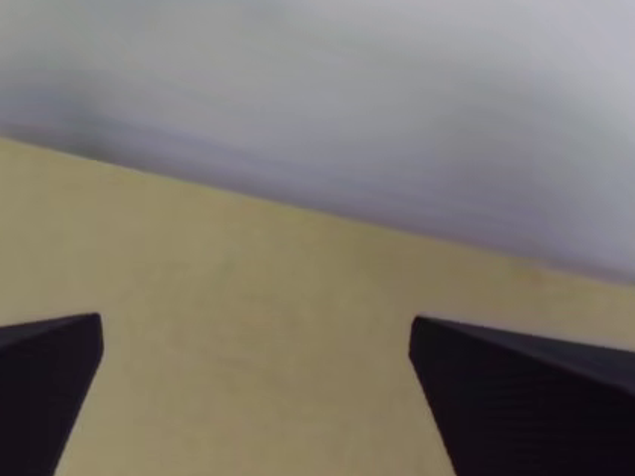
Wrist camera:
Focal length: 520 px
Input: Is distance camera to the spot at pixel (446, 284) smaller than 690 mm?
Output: yes
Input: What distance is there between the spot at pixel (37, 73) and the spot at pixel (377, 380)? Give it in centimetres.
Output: 41.1 cm
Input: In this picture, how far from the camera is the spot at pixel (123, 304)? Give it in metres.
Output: 0.374 m
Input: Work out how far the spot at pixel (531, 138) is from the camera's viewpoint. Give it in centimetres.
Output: 46.7 cm
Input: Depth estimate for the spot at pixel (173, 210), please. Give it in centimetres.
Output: 42.0 cm
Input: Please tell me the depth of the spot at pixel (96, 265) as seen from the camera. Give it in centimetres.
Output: 38.0 cm
